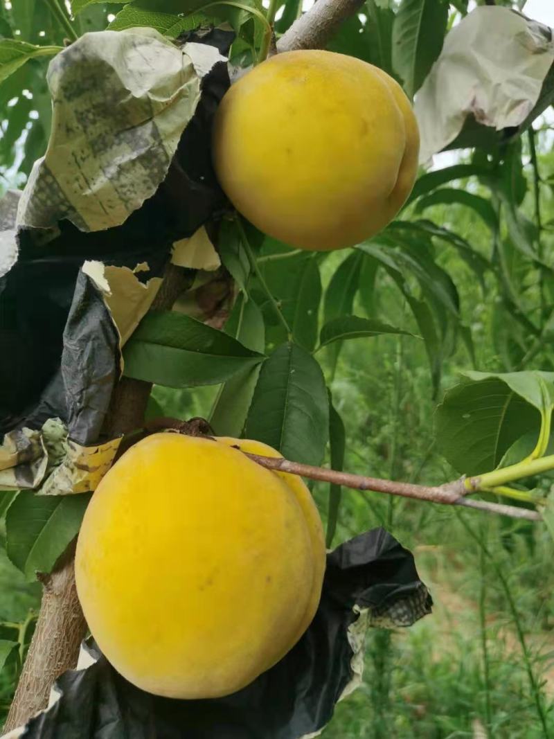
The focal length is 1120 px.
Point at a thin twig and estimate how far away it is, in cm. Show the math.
Position in the image: (394, 487)
Opposite edges: (243, 452), (540, 517)
Apparent size = √((540 - 243)² + (517 - 452)²) = 304 px
True size ≈ 8.7 cm
Distance = focal length · true size / apparent size = 1120 · 8.7 / 304 = 32.1 cm
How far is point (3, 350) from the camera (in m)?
0.386
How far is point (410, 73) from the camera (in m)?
0.509
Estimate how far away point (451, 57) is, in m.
0.509
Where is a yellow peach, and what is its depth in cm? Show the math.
Position in the image: (197, 564)
Opposite edges: (184, 697), (210, 440)
Apparent size = √((210 - 184)² + (697 - 440)²) = 258 px
True size ≈ 8.0 cm
Distance = focal length · true size / apparent size = 1120 · 8.0 / 258 = 34.7 cm
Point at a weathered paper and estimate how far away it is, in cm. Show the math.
Position in the image: (113, 125)
Opposite edges: (50, 228), (166, 39)
Apparent size = √((166 - 50)² + (228 - 39)²) = 222 px
True size ≈ 7.1 cm
Distance = focal length · true size / apparent size = 1120 · 7.1 / 222 = 35.8 cm
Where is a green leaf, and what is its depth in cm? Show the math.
Position in the image: (336, 465)
Opposite edges: (329, 392), (329, 547)
Apparent size = 547 - 392 = 155 px
True size ≈ 6.5 cm
Distance = focal length · true size / apparent size = 1120 · 6.5 / 155 = 47.0 cm
